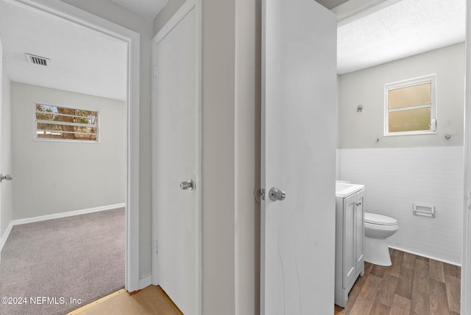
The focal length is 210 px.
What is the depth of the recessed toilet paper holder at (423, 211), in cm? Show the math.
Edges: (412, 209), (435, 212)
Real size ≈ 26.5 cm
Apparent size = √((435 − 412)² + (212 − 209)²) = 23 px
Distance from the camera = focal length × real size / apparent size = 210 × 26.5 / 23 = 242.0 cm
